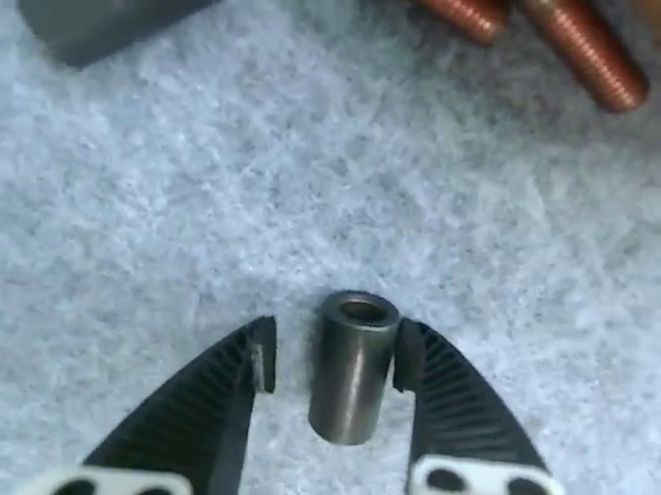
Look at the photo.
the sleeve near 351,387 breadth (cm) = 2
